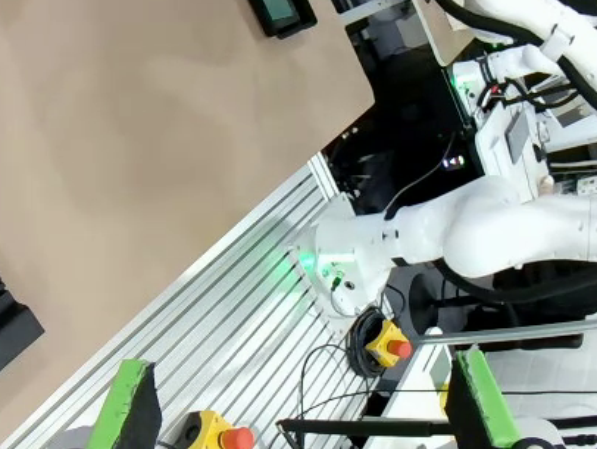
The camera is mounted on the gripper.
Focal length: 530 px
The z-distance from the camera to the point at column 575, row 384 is 305.7 cm.
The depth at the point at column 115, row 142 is 59.6 cm.
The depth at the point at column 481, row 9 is 72.4 cm.
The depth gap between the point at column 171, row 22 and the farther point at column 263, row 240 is 29.7 cm.
